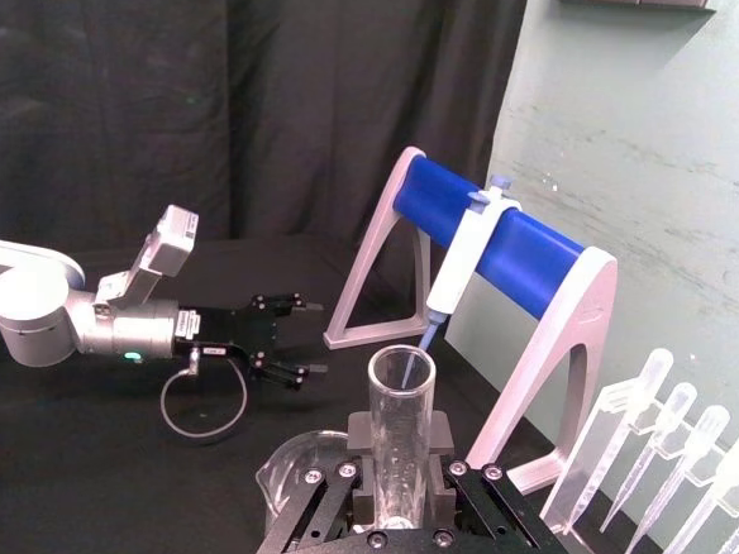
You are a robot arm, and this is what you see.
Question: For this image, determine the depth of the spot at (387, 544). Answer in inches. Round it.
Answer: roughly 4in

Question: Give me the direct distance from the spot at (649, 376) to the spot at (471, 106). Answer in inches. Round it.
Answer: roughly 26in

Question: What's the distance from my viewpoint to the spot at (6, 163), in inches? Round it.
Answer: roughly 28in

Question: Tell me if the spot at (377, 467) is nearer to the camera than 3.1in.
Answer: no

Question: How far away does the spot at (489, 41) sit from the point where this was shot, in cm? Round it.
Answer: roughly 83cm

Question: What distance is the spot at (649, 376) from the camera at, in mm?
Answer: roughly 360mm

